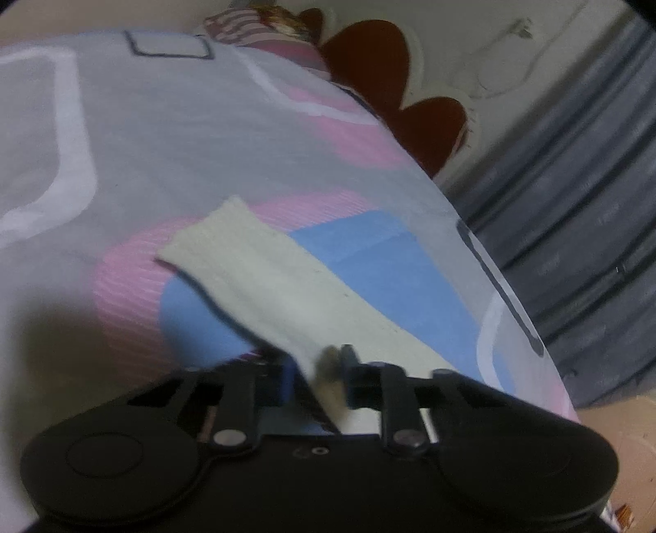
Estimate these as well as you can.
Input: The surface at (370, 161): more than 20 cm from the lens or not? True or false?
Output: true
Input: does the surface at (343, 16) sit further than 49 cm away from the lens
True or false?
Output: true
Input: Depth order question: does the surface at (125, 286) come after the surface at (356, 60) going away from the camera? True or false?
Output: false
